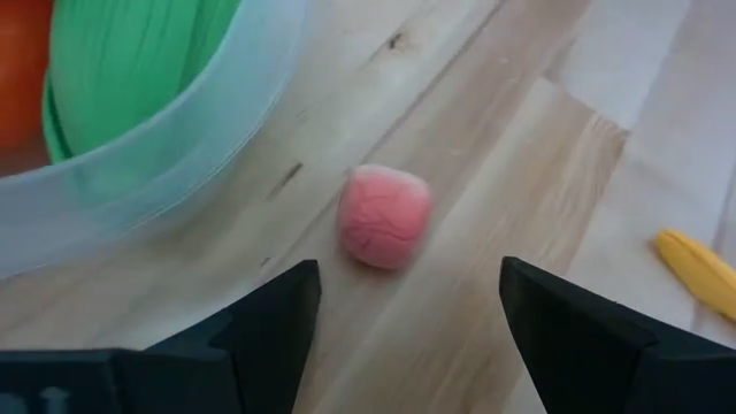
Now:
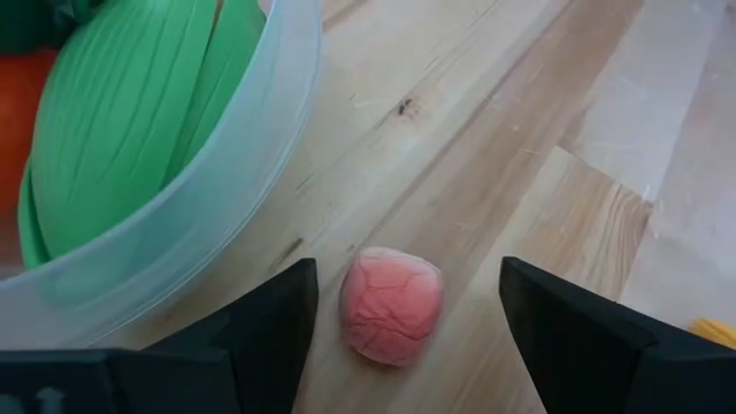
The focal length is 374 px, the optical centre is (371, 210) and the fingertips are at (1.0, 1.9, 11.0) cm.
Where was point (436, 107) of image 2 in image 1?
[427, 40]
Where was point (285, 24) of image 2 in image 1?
out of view
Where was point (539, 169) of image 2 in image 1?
[525, 99]
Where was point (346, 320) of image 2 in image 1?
[345, 228]
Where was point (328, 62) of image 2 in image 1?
out of view
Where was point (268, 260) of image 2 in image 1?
[271, 183]
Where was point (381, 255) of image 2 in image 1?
[374, 172]
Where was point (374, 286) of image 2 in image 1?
[369, 196]
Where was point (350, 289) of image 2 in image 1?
[347, 200]
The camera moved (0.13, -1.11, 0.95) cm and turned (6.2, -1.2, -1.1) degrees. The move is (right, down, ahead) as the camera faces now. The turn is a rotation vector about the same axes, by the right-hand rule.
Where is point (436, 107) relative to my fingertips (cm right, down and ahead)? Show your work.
Same point in image 1: (427, 40)
Lens distortion: small
Without the rotation = (427, 40) rotated by (-6.2, 1.2, 1.1) degrees = (435, 87)
Shift in y = 87 − 107 = -20 px
Pixels from centre = 87 − 210 = -123 px
Depth = (focal length × move down − pixels from centre × move ahead) ÷ shift = (374 × (-1.11) − (-123) × 0.95) ÷ (-20) = (-415.14 − (-116.85)) ÷ (-20) = -298.29 ÷ (-20) = 14.9 cm
Right of the camera = (x − centre x) × depth ÷ focal length = (436 − 371) × 14.9 ÷ 374 = 2.6 cm
Down from the camera = (y − centre y) × depth ÷ focal length = (107 − 210) × 14.9 ÷ 374 = -4.1 cm
From the fingertips = (right, down, depth) − fingertips = (2.6, -4.1, 14.9) − (1.0, 1.9, 11.0) = (1.6, -6.0, 3.9) cm
Between the fingers? no
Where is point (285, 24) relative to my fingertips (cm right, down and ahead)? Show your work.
Same point in image 1: out of view, so can't triangulate
Depth ≈ 9.3 cm
Right of the camera = (x − centre x) × depth ÷ focal length = (285 − 371) × 9.3 ÷ 374 = -2.1 cm
Down from the camera = (y − centre y) × depth ÷ focal length = (24 − 210) × 9.3 ÷ 374 = -4.6 cm
From the fingertips = (right, down, depth) − fingertips = (-2.1, -4.6, 9.3) − (1.0, 1.9, 11.0) = (-3.1, -6.5, -1.7) cm
Between the fingers? no
